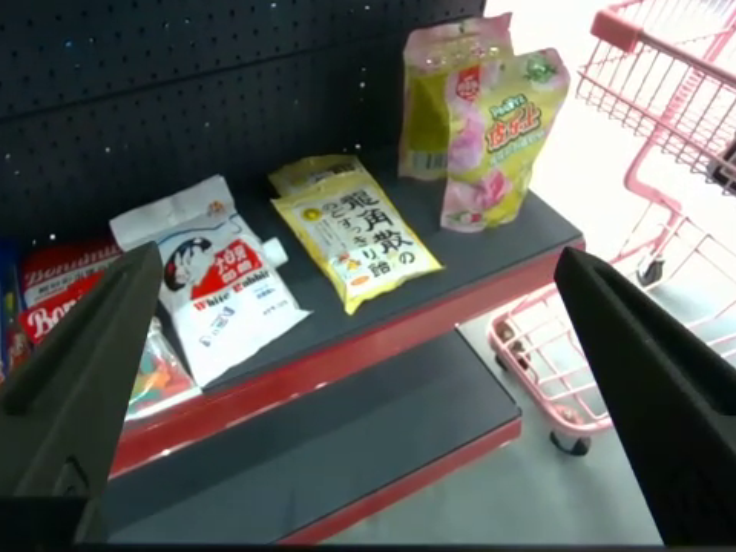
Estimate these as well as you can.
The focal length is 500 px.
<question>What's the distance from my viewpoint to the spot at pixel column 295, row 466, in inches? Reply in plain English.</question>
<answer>Relative to the camera, the spot at pixel column 295, row 466 sits at a depth of 32.3 inches.</answer>
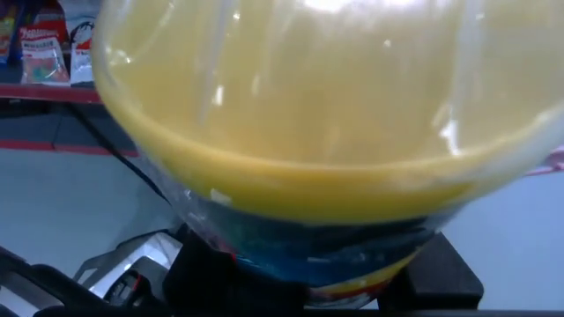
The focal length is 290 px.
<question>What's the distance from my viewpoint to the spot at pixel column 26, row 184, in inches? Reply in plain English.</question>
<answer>Relative to the camera, the spot at pixel column 26, row 184 sits at a depth of 43.4 inches.</answer>
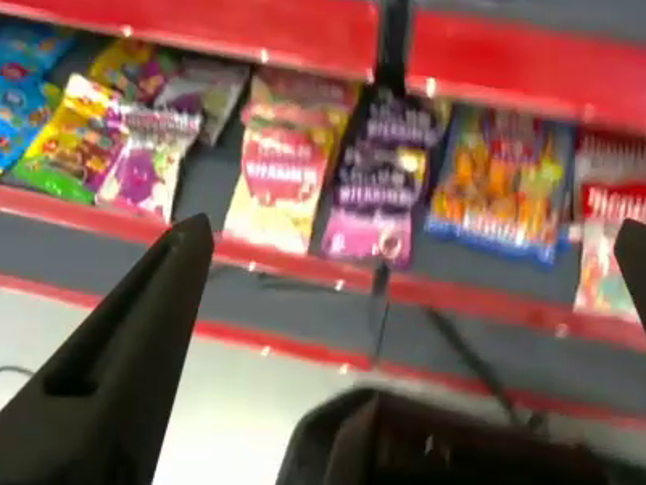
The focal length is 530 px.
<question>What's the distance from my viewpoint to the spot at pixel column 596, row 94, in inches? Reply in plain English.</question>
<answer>Relative to the camera, the spot at pixel column 596, row 94 sits at a depth of 10.3 inches.</answer>
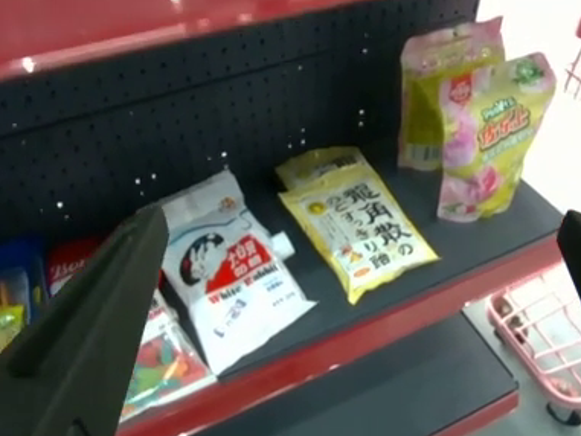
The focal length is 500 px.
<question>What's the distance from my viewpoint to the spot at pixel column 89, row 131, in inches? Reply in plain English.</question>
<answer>Relative to the camera, the spot at pixel column 89, row 131 sits at a depth of 23.9 inches.</answer>
